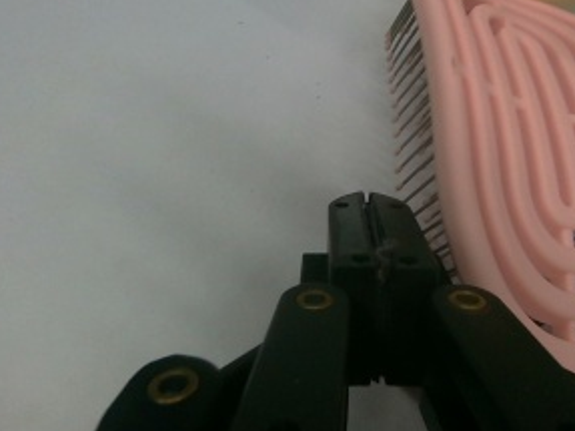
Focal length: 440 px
how far the pink hairbrush seen at [561, 169] from point [297, 215]
Give it in centimeters. Leave out the unit.
6.8
Distance of the pink hairbrush seen at [561, 169] from the lens? Give it in centimeters. Leave out the unit.
9.8
Is it point [37, 241] or point [159, 49] that's farther from the camera?
point [159, 49]
please estimate depth for point [371, 131]
Give it in centimeters. Leave out the unit.
13.8
Kindly provide the distance between point [159, 49] and point [503, 293]. Give it in centimeters. Leave out the unit.
13.1
Point [503, 293] — depth? Give it in centimeters. Leave out the unit.
8.5
